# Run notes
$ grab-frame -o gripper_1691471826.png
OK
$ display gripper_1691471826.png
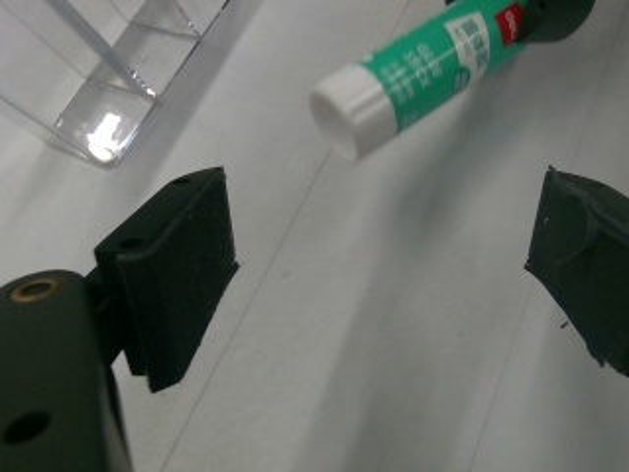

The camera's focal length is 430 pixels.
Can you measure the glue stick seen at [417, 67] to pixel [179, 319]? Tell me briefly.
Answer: The distance is about 9.1 cm.
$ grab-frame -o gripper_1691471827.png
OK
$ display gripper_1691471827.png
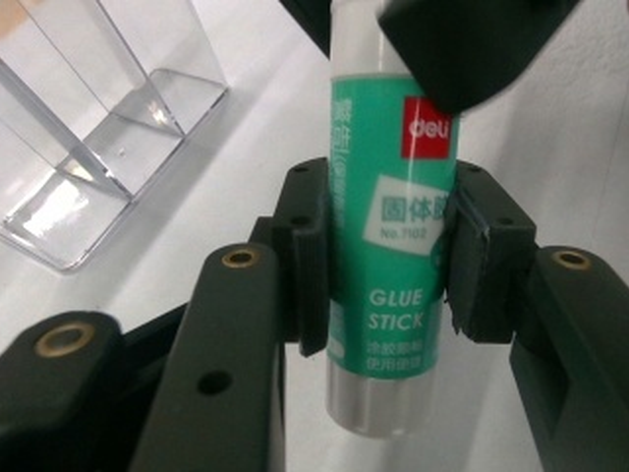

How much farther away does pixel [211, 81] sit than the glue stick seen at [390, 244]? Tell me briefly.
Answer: Approximately 14.7 cm.
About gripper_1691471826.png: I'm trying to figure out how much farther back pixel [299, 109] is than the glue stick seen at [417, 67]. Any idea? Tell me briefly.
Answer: Estimated 7.8 cm.
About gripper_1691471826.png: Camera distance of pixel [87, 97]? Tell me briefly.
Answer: 24.3 cm, roughly.
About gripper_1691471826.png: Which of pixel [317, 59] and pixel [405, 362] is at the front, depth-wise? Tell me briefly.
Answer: Pretty sure it's pixel [405, 362].
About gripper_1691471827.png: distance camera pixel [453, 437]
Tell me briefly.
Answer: 13.2 cm or so.
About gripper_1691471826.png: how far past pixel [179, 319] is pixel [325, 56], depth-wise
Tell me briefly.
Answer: By about 12.0 cm.
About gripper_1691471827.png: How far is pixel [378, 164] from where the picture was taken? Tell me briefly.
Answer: 8.4 cm from the camera.
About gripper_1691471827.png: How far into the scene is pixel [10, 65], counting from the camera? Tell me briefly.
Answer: About 14.8 cm from the camera.
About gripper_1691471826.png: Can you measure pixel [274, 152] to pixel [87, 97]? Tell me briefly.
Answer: It's about 12.3 cm.
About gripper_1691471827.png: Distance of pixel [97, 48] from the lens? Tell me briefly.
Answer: Maybe 17.1 cm.
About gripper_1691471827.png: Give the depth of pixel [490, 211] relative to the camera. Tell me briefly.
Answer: Estimated at 8.0 cm.
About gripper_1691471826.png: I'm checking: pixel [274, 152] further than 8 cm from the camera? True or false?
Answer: True
